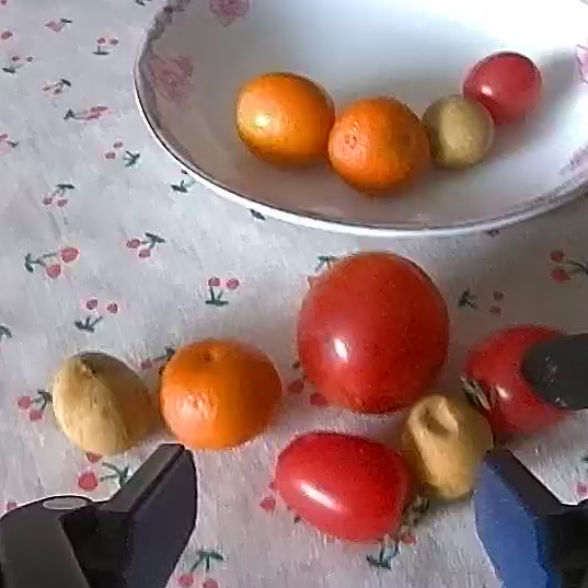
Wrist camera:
Input: Trimming one side off the image so that the small red tomato at (503, 87) is cut out, which side goes, the right or left?
Output: right
Input: If the large tomato at (371, 333) and the small red tomato at (503, 87) were both pushed leftward across the camera's view, which of the small red tomato at (503, 87) or the large tomato at (371, 333) would be in the lead?
Output: the large tomato
